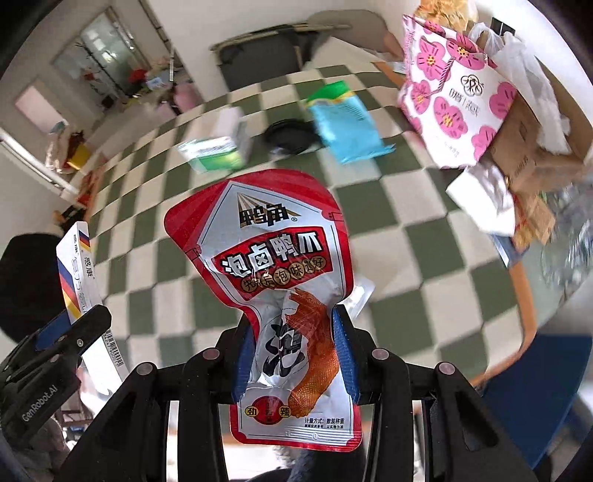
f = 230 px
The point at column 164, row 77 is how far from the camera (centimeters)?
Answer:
207.4 centimeters
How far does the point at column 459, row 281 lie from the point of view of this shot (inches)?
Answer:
8.9 inches
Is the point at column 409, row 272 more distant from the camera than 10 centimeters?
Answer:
yes
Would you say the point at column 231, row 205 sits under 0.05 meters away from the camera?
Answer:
no
